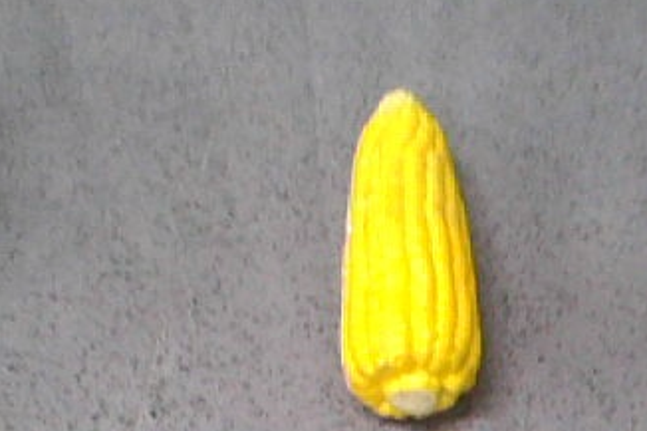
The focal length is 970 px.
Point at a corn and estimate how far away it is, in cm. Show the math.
Location: (411, 308)
Edges: (344, 254), (471, 254)
Apparent span = 471 - 344 = 127 px
True span ≈ 4.9 cm
Distance from the camera = focal length * true span / apparent span = 970 * 4.9 / 127 = 37.4 cm
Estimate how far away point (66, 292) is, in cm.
41.9
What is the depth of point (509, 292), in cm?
40.7
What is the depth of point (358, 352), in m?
0.34
